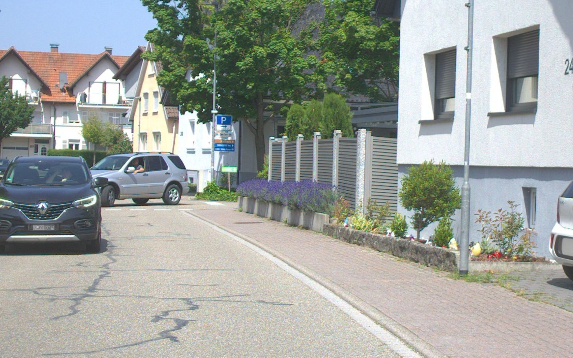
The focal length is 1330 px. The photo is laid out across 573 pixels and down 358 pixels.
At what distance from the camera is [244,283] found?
15927 millimetres

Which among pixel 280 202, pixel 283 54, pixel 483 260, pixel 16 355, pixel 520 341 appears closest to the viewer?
pixel 16 355

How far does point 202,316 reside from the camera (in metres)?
12.8

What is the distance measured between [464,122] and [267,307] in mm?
9743

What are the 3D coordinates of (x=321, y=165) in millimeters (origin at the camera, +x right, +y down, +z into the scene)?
(839, -324, 32041)

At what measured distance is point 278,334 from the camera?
11.5 meters

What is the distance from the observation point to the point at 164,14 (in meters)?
52.3

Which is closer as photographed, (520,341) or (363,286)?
(520,341)

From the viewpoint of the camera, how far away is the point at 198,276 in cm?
1688

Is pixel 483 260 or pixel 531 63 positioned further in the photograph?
pixel 531 63

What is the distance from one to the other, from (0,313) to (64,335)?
1716mm

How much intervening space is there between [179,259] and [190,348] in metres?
9.18

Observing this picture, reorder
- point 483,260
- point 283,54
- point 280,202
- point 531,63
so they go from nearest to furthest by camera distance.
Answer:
point 483,260, point 531,63, point 280,202, point 283,54

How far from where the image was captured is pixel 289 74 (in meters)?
51.9

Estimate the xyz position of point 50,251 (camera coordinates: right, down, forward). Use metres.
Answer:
(-3.86, 1.18, 21.76)

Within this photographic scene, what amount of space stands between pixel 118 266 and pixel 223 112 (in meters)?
35.7

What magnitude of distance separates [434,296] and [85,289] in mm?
3964

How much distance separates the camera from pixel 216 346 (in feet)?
35.0

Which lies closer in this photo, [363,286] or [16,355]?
[16,355]

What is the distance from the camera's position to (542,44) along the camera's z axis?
19793 mm

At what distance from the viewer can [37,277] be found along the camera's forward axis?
1660 centimetres

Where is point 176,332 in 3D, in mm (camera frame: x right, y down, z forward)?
(-955, 1330, 11542)

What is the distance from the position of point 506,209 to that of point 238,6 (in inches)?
1196
